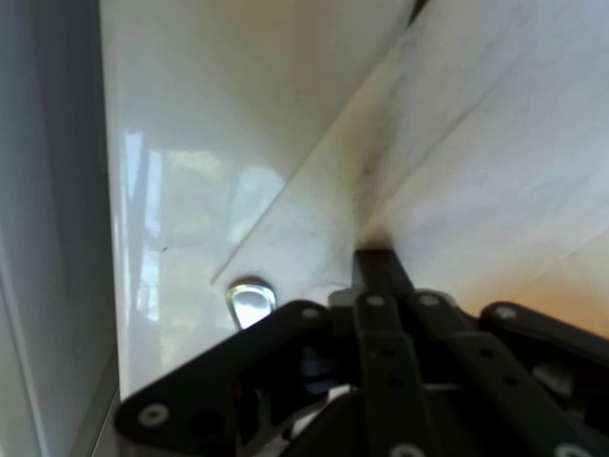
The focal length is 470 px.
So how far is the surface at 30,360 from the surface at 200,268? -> 0.178 m
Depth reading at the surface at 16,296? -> 0.243 m
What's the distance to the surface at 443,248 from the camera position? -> 0.165 m
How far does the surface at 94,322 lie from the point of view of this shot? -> 0.404 m
